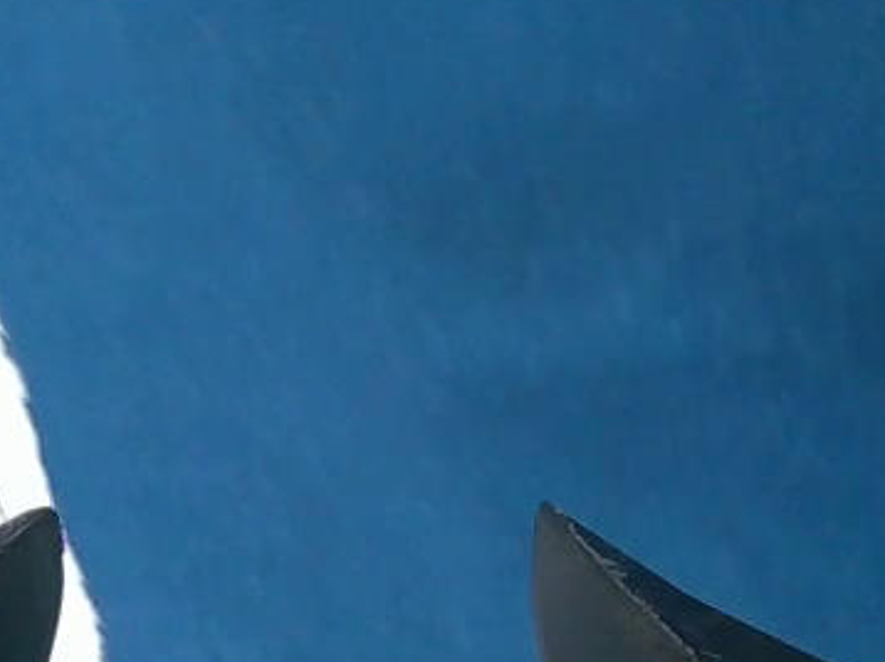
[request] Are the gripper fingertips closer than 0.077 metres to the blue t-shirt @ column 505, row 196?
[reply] No
